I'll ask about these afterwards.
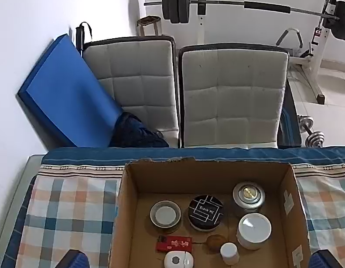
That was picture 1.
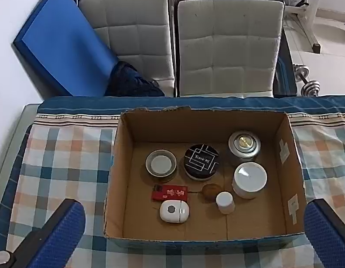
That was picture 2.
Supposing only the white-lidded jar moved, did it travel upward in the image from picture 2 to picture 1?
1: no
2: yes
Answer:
1: no
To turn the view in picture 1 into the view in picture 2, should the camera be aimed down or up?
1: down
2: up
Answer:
1: down
